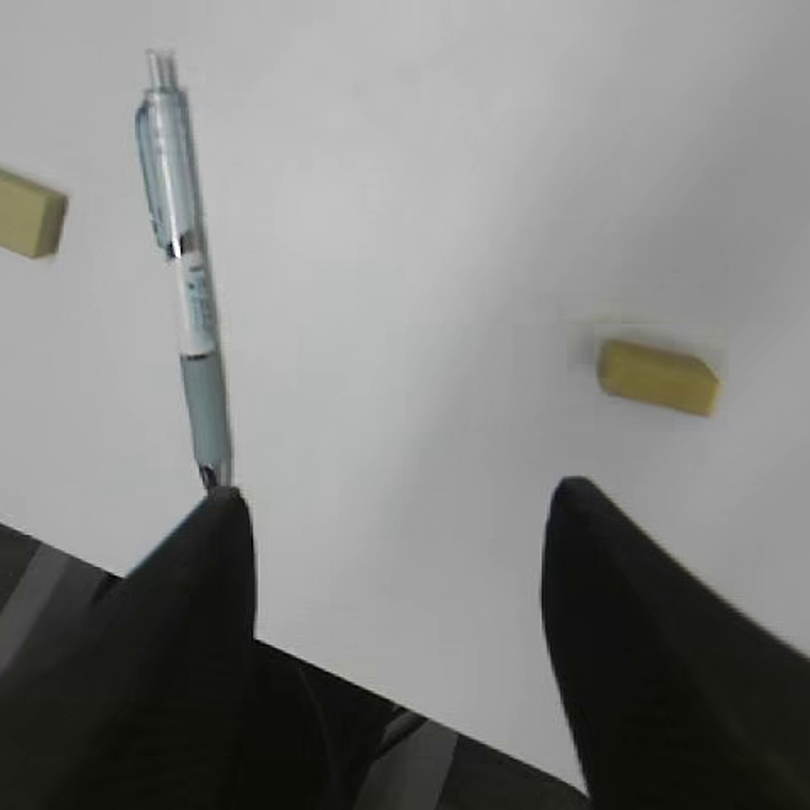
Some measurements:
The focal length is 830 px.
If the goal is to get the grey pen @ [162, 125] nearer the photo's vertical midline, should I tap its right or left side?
Left.
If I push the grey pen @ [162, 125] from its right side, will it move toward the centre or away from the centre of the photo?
Away from the centre.
